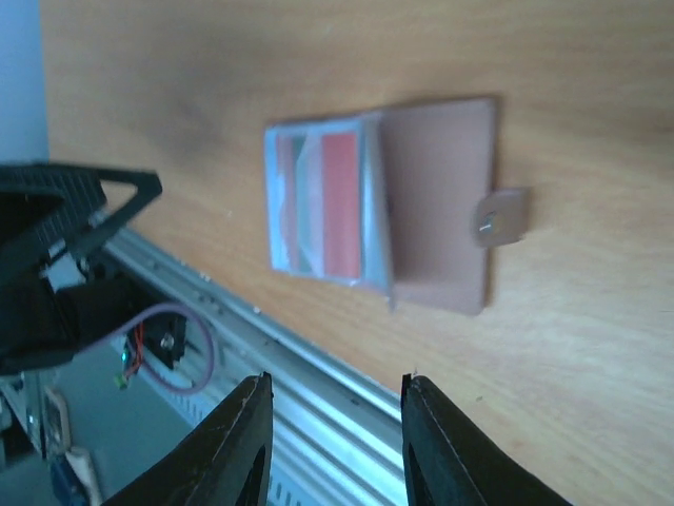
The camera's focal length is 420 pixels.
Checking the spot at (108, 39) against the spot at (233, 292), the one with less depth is the spot at (233, 292).
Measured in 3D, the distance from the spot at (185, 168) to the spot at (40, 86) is 392 mm.
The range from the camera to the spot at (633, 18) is 156 mm.
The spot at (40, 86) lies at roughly 575 mm from the camera.
